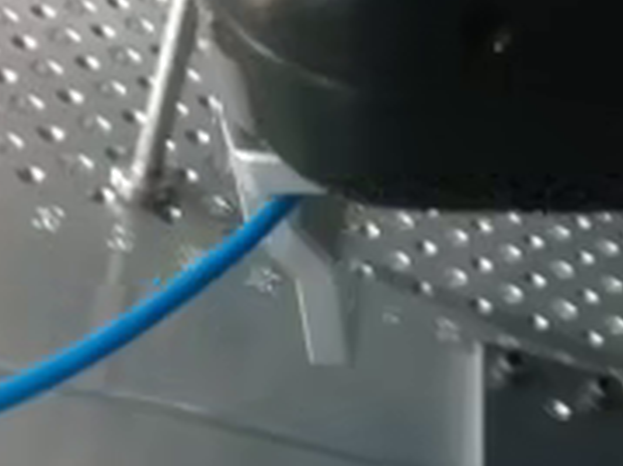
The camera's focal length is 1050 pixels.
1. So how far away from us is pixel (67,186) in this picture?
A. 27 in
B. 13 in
B. 13 in
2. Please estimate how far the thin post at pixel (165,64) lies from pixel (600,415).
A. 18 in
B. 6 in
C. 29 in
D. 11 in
B. 6 in
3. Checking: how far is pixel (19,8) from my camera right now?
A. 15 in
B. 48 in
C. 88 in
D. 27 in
A. 15 in
